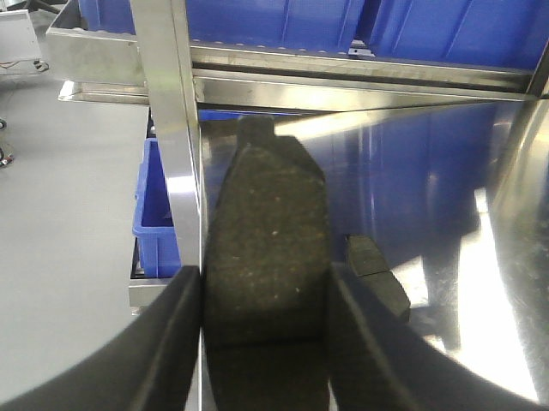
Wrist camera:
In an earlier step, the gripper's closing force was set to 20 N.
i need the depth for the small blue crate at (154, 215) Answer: 97.6 cm
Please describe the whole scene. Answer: A dark gripper reaches in from the bottom of the view toward a shiny metal shelving unit. Blue plastic containers sit along the top of the view and another is lower down on the left, with a grey floor beside the unit. A small dark object lies on the reflective surface.
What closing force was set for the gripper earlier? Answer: The closing force was set to 20 N.
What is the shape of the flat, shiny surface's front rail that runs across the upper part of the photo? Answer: It is long, straight and narrow, like a bar.
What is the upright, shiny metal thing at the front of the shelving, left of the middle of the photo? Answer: A metal post
